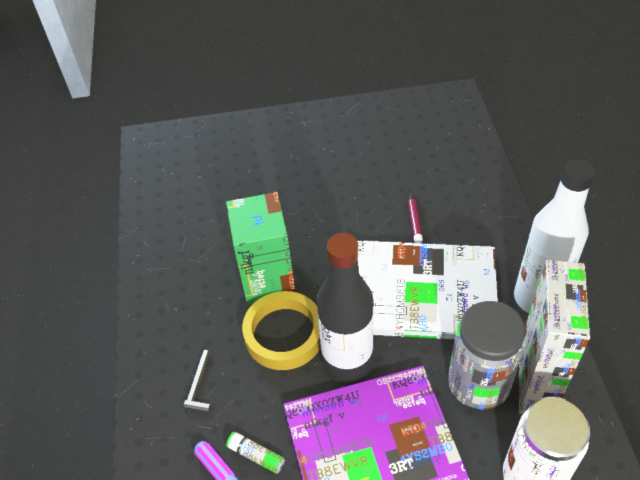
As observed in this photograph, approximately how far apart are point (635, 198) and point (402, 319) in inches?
45.87

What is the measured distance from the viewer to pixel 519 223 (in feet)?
3.326

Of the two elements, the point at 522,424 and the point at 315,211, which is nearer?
the point at 522,424

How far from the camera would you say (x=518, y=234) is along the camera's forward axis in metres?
1.002

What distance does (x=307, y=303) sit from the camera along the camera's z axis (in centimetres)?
92.3

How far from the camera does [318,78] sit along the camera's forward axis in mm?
2178

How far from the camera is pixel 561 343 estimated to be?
71.7 centimetres

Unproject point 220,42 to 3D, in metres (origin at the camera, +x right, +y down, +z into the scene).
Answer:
(-0.307, -0.610, 2.306)

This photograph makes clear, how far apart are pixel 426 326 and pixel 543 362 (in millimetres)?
184

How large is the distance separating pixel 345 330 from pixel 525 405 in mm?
225

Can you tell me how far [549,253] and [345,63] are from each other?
1498 mm

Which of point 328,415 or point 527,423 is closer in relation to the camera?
point 527,423

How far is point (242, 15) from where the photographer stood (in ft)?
7.827

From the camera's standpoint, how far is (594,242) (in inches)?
69.46

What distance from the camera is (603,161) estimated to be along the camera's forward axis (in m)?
1.921

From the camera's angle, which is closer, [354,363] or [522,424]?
[522,424]

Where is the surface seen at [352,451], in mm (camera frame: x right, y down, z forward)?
(35, 230, 811)
